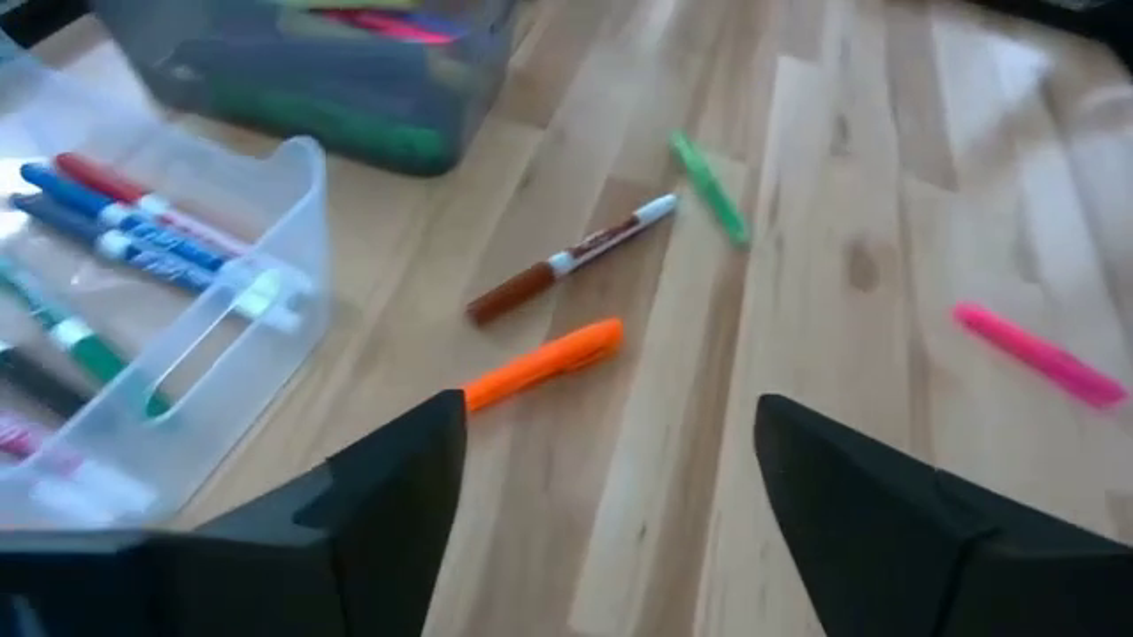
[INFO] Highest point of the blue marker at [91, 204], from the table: 1.6 centimeters
